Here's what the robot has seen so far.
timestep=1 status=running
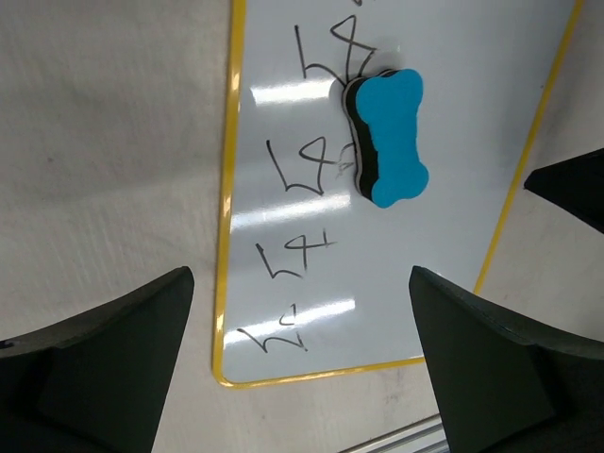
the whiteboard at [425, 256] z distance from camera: 26.7 cm
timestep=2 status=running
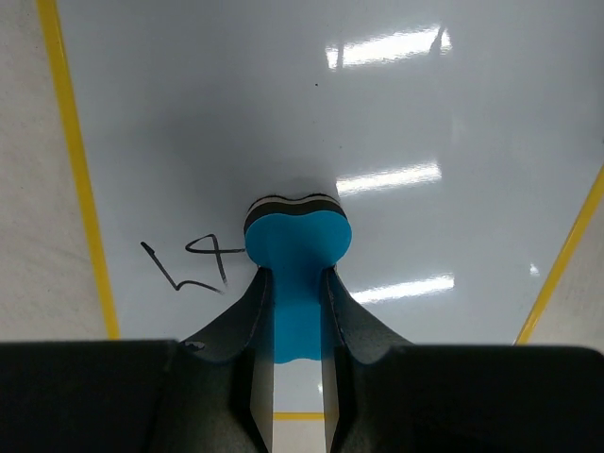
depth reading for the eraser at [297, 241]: 13.2 cm
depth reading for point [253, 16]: 11.7 cm
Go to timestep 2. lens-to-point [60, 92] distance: 12.6 cm
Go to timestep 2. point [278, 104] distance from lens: 13.0 cm
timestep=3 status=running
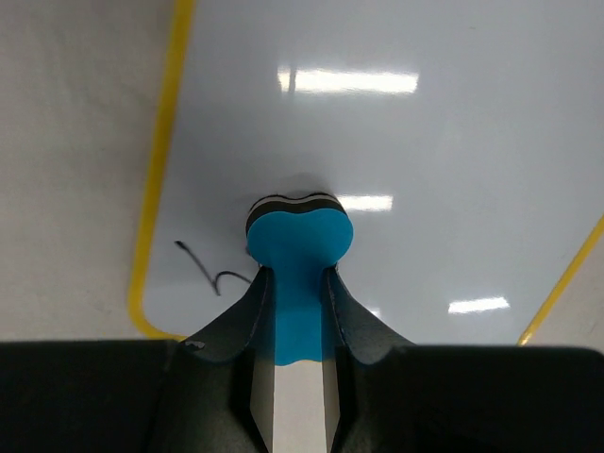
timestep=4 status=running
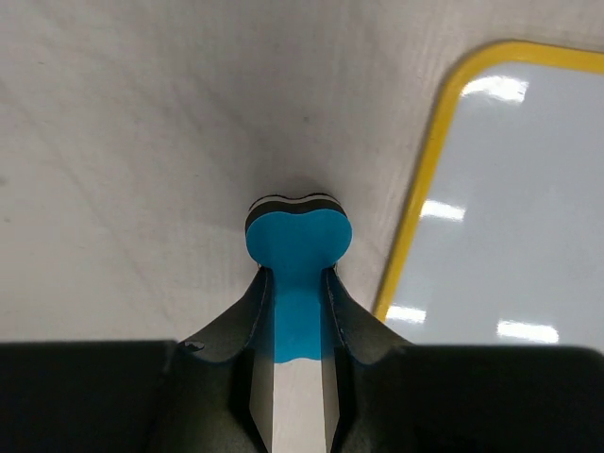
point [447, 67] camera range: 12.4 cm
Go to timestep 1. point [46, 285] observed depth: 19.6 cm
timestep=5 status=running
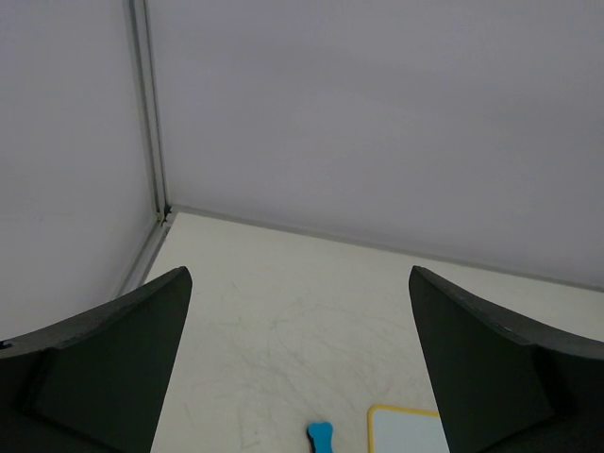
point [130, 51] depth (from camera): 61.0 cm
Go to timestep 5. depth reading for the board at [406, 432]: 59.8 cm
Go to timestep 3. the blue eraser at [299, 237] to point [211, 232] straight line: 4.0 cm
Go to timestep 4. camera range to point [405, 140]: 13.7 cm
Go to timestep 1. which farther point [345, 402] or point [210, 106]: Point [345, 402]
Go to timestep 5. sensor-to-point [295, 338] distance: 68.8 cm
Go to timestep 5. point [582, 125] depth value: 65.2 cm
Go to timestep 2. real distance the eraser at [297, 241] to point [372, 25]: 7.6 cm
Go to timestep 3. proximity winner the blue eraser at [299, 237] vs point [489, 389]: Point [489, 389]
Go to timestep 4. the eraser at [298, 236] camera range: 13.1 cm
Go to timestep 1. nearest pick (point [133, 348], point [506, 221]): Point [133, 348]
